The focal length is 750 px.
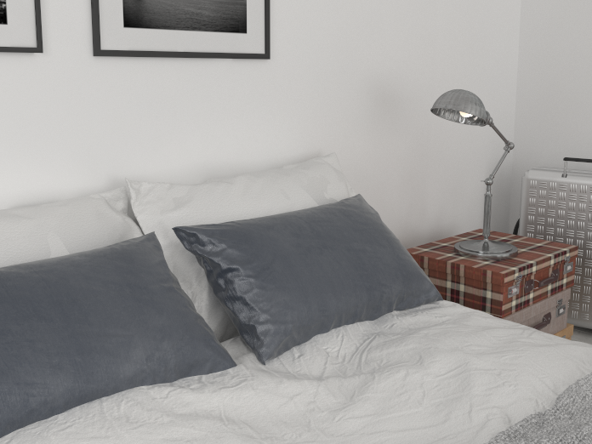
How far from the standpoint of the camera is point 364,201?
2.72 metres

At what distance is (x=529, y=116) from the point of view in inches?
162

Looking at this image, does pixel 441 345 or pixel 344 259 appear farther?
pixel 344 259

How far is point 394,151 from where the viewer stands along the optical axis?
3.44 meters

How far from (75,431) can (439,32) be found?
2631 millimetres

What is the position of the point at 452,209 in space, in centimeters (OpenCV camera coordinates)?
(80, -6, 385)

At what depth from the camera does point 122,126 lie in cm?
243

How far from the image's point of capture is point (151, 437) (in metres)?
1.61

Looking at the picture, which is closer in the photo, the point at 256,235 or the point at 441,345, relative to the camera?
the point at 441,345

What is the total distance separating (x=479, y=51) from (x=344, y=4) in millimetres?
1060

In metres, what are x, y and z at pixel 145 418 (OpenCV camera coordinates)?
(-0.33, 0.43, 1.66)

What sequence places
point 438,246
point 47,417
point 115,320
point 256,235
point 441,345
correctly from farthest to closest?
point 438,246 > point 256,235 > point 441,345 > point 115,320 > point 47,417

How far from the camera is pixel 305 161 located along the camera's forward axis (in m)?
3.04

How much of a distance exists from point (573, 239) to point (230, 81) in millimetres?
1998

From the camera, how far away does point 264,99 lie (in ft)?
9.30

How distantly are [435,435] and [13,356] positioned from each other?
0.94 metres

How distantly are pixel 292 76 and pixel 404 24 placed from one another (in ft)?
2.44

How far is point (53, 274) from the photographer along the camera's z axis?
1.82 meters

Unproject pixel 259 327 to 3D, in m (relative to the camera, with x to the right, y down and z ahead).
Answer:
(-0.10, 0.29, 2.07)

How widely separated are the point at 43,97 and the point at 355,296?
3.59 feet

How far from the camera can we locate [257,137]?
2.84m

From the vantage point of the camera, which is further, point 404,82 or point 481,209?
point 481,209

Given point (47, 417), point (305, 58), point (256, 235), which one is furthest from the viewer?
point (305, 58)
